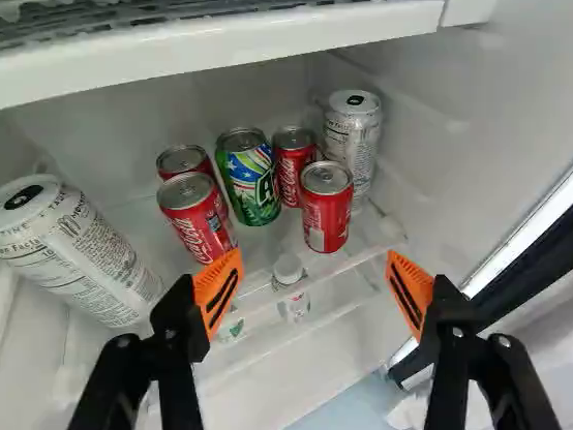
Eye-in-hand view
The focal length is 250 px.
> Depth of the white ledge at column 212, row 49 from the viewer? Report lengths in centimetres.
11cm
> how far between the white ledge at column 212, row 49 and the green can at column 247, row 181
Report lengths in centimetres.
17cm
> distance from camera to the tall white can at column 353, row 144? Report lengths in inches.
10in
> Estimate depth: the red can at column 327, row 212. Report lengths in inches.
10in
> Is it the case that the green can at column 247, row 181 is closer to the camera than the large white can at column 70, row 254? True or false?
False
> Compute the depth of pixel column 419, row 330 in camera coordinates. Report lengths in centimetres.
13cm
